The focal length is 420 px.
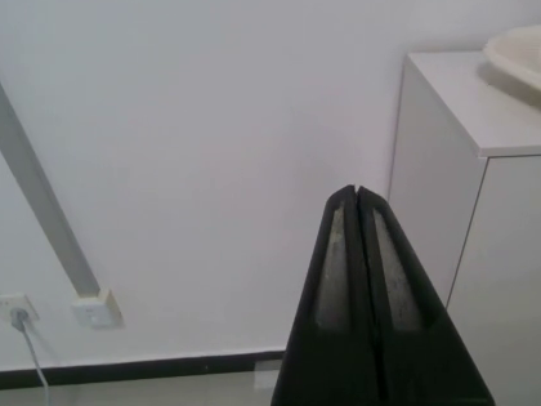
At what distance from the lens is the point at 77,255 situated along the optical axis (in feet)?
2.37

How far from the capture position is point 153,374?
901 mm

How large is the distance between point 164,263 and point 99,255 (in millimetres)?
102

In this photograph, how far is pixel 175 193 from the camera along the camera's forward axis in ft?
2.19

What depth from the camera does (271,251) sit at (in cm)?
73.4

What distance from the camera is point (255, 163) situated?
639 millimetres

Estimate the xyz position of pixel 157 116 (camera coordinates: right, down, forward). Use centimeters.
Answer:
(-15.0, -11.7, 60.0)

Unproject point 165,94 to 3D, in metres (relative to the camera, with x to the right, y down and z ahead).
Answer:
(-0.136, -0.142, 0.584)

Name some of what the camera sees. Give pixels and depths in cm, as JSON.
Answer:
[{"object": "cabinet", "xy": [530, 251], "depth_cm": 40.5}]

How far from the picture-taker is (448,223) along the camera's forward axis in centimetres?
42.6

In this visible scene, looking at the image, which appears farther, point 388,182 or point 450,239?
point 388,182

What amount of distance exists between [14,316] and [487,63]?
862 millimetres

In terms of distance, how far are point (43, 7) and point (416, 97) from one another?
451mm

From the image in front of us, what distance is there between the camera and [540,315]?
0.47 metres

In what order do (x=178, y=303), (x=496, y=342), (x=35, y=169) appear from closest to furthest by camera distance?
1. (x=496, y=342)
2. (x=35, y=169)
3. (x=178, y=303)

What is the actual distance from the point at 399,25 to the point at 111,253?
0.56 m

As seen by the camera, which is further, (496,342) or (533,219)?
(496,342)

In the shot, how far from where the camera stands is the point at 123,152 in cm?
62.9
